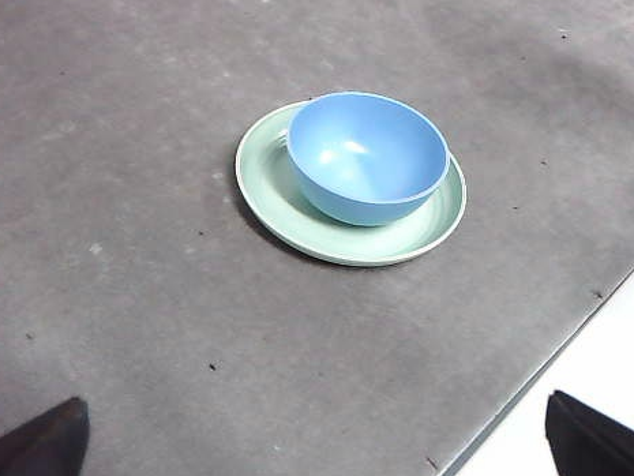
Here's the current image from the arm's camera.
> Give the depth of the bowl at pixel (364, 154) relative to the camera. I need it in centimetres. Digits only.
56.0
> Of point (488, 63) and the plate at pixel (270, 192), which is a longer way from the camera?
point (488, 63)
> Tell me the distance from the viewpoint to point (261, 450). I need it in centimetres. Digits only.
38.5
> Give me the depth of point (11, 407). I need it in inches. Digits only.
15.1
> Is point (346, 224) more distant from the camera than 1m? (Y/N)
N
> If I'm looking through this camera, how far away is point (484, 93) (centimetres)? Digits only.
68.2
